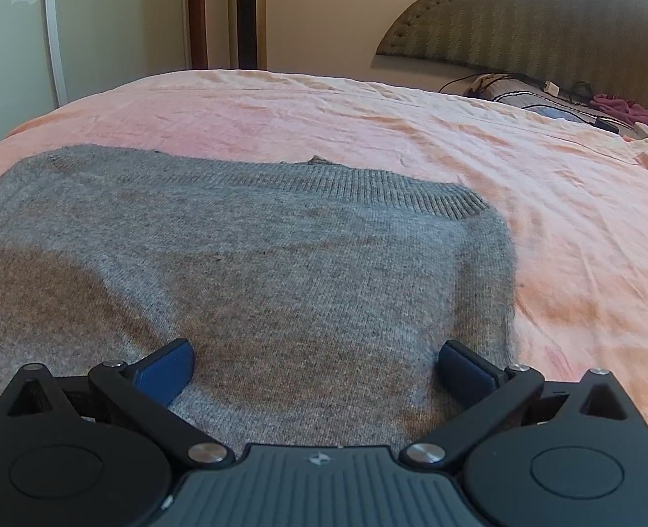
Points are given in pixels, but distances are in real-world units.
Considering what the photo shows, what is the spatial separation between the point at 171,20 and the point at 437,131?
129.4cm

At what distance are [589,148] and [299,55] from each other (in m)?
1.149

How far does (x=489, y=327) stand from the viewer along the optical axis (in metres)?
0.149

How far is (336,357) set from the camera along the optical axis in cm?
13.5

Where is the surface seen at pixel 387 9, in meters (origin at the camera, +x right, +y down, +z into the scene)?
(0.228, -0.896, 1.077)

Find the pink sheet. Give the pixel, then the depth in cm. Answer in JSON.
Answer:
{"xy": [572, 223], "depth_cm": 23.9}

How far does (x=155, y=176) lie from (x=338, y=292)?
179mm

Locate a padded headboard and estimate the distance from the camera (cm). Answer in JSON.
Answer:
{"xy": [572, 19], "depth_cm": 88.3}

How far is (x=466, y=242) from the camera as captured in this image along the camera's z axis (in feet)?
0.638

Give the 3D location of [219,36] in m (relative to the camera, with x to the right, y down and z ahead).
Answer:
(-0.424, -0.925, 1.267)

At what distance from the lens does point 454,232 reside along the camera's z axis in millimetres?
201

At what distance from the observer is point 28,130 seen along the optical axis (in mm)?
422

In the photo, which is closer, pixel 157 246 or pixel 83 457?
pixel 83 457

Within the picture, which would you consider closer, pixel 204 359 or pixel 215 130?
pixel 204 359

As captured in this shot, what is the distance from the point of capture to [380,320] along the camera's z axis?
0.148m

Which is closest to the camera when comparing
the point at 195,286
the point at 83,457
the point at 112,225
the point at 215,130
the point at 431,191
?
the point at 83,457

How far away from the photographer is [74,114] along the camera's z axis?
44.7 centimetres

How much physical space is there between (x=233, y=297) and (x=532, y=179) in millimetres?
293

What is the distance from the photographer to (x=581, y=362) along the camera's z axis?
0.142 metres
